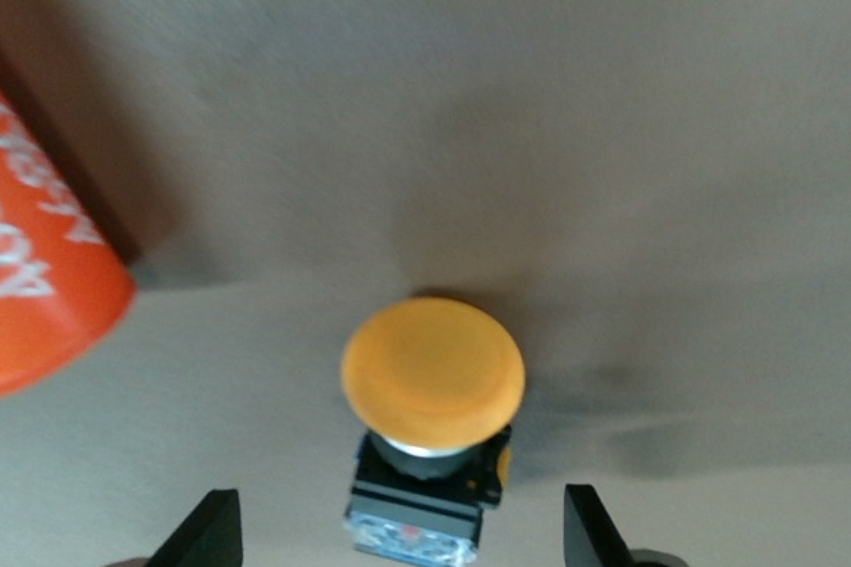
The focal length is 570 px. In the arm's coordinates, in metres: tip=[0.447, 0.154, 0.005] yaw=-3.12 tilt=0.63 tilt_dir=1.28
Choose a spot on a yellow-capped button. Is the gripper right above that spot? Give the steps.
Yellow-capped button: at (429, 420)
Going straight down, the gripper lands at: (404, 502)
Error right in the image ≈ 0.012 m
Error up in the image ≈ 0.061 m
Image right, in the arm's axes = (cos(yaw), sin(yaw)) = (cos(-3.12), sin(-3.12)) = (-1.000, -0.022)
Image up, in the arm's axes = (-sin(yaw), cos(yaw)) = (0.022, -1.000)
Move = error right · image right + error up · image up = 0.012 · (-1.000, -0.022) + 0.061 · (0.022, -1.000) = (-0.011, -0.061) m
Goal = tip + move = (0.447, 0.154) + (-0.011, -0.061) = (0.436, 0.093) m
Distance to move = √((-0.011)² + (-0.061)²) = 0.062 m
Lined up (within 0.02 m)? 0.062 ≥ 0.02, so no
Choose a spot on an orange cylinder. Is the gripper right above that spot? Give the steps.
Orange cylinder: at (22, 252)
Going straight down, the gripper lands at: (404, 502)
Error right in the image ≈ -0.071 m
Error up in the image ≈ 0.088 m
Image right, in the arm's axes = (cos(yaw), sin(yaw)) = (cos(-3.12), sin(-3.12)) = (-1.000, -0.022)
Image up, in the arm's axes = (-sin(yaw), cos(yaw)) = (0.022, -1.000)
Move = error right · image right + error up · image up = -0.071 · (-1.000, -0.022) + 0.088 · (0.022, -1.000) = (0.073, -0.086) m
Goal = tip + move = (0.447, 0.154) + (0.073, -0.086) = (0.520, 0.068) m
Distance to move = √(0.073² + (-0.086)²) = 0.113 m
Lined up (within 0.02 m)? 0.113 ≥ 0.02, so no
